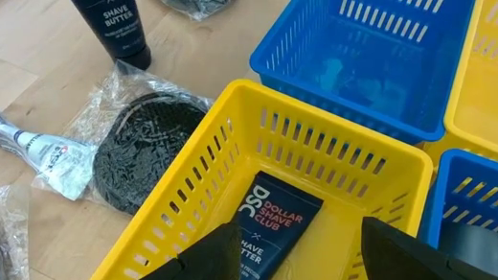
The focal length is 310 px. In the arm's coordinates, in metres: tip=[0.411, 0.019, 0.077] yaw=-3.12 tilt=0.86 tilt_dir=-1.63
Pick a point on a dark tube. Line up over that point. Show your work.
Dark tube: pixel (115, 26)
Going straight down, the gripper lands at: (278, 270)
Gap right in the image ≈ -0.112 m
Gap up in the image ≈ 0.150 m
Image right, in the arm's axes = (cos(yaw), sin(yaw)) = (cos(-3.12), sin(-3.12)) = (-1.000, -0.022)
Image up, in the arm's axes = (-sin(yaw), cos(yaw)) = (0.022, -1.000)
Move = gap right × image right + gap up × image up = -0.112 × (-1.000, -0.022) + 0.150 × (0.022, -1.000) = (0.115, -0.148) m
Goal = tip + move = (0.411, 0.019) + (0.115, -0.148) = (0.526, -0.129) m
Distance to move = √(0.115² + (-0.148)²) = 0.187 m
Lined up before the move (within 0.02 m)? 0.187 ≥ 0.02, so no
